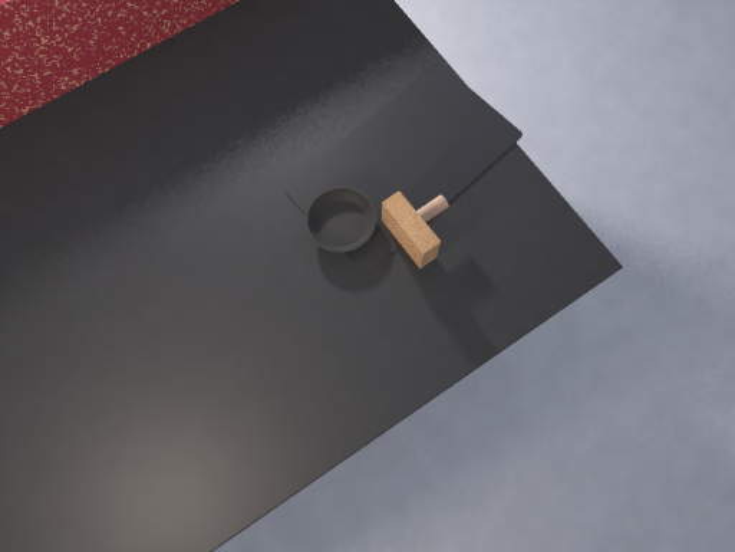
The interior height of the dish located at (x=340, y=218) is 18 mm.
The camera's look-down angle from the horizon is 73°.
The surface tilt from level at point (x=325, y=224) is 1°.
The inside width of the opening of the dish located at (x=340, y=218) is 103 mm.
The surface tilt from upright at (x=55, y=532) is 90°.
